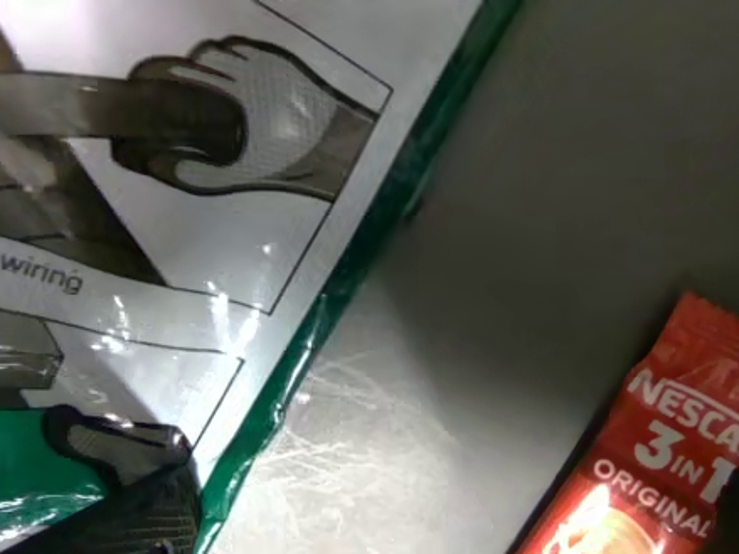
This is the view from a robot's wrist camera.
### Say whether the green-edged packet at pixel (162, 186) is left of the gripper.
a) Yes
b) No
a

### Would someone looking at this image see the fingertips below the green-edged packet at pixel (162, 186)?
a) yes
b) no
a

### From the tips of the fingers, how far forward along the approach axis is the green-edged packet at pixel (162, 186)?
1.1 cm

